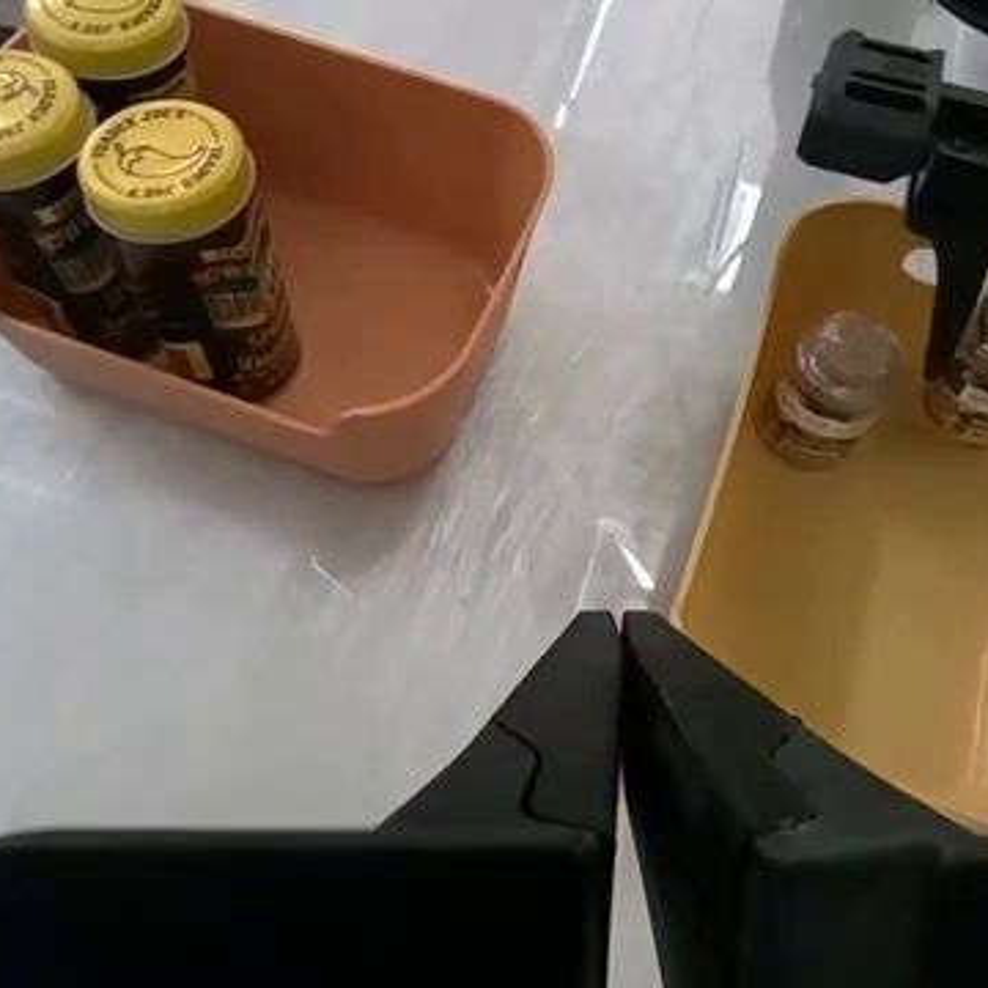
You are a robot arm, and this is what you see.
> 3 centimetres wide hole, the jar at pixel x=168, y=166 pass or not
No.
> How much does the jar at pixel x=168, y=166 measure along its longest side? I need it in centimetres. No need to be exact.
The maximum extent of the jar at pixel x=168, y=166 is roughly 11 centimetres.
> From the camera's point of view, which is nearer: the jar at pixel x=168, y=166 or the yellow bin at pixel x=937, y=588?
Of the two, the jar at pixel x=168, y=166 and the yellow bin at pixel x=937, y=588, the one nearest the camera is the jar.
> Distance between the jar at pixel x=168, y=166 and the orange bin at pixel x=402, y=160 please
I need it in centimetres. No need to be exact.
The distance separating the jar at pixel x=168, y=166 and the orange bin at pixel x=402, y=160 is roughly 12 centimetres.
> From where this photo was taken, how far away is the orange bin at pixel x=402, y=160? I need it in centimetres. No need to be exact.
The distance between the lens and the orange bin at pixel x=402, y=160 is 36 centimetres.
